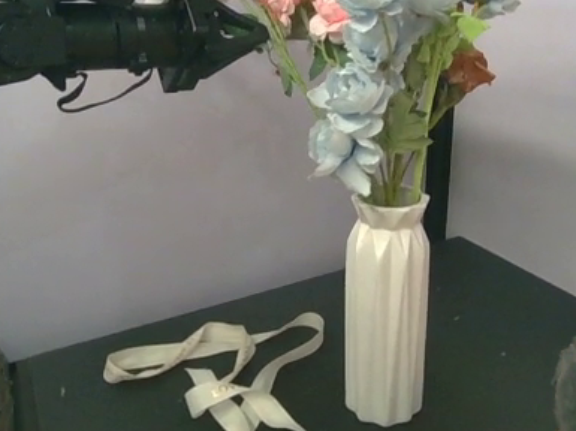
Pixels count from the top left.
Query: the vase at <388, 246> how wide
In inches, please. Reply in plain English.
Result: The vase at <388, 246> is approximately 3.1 in in width.
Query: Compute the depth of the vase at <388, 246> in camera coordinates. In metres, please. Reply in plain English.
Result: The camera is separated from the vase at <388, 246> by 0.535 m.
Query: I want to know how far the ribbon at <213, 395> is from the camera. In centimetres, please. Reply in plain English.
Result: The distance between the lens and the ribbon at <213, 395> is 61.3 cm.
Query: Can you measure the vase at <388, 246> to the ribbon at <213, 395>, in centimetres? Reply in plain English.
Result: The vase at <388, 246> and the ribbon at <213, 395> sit about 24.9 cm from each other.
